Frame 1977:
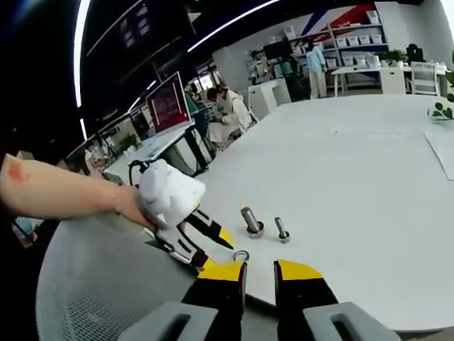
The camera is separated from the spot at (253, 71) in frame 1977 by 4856 mm.
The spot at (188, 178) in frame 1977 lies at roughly 228 mm from the camera.
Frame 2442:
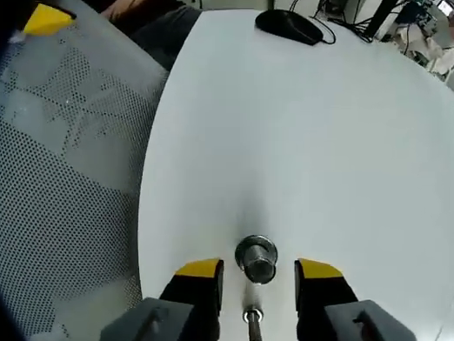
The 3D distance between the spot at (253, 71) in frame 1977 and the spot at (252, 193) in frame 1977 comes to 5345 mm.
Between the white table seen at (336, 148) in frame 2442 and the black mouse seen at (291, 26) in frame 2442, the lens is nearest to the white table.
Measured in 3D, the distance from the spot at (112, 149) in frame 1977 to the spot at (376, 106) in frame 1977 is 4818 mm.
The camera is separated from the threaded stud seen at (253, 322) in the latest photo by 117 mm.
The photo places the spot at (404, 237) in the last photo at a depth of 138 mm.
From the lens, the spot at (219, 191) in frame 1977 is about 560 mm away.
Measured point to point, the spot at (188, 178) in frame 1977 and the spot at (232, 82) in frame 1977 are 6004 mm apart.
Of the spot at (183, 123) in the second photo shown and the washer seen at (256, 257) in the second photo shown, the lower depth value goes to the washer seen at (256, 257) in the second photo shown.
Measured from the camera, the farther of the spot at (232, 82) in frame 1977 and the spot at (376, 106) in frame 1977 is the spot at (232, 82) in frame 1977.
